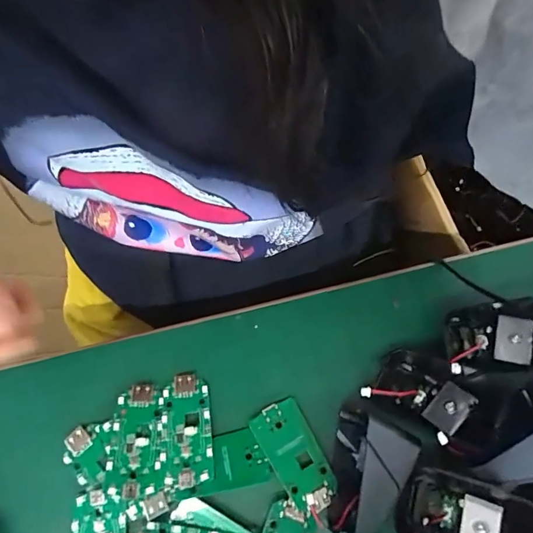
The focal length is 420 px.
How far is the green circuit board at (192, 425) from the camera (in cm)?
26.0
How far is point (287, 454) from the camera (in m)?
0.25
